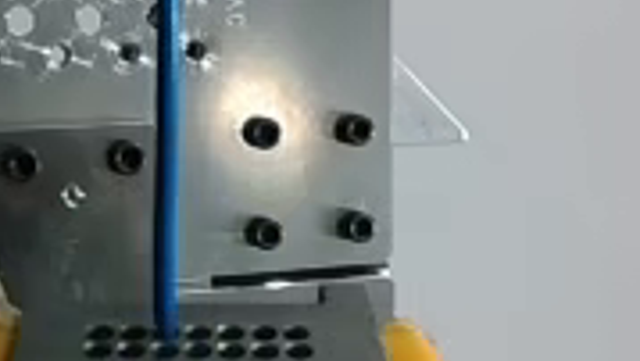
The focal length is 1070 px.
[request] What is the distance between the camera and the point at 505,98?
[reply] Roughly 0.380 m
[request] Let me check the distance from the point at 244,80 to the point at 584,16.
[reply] Roughly 0.130 m
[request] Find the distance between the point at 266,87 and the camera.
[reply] Roughly 0.322 m
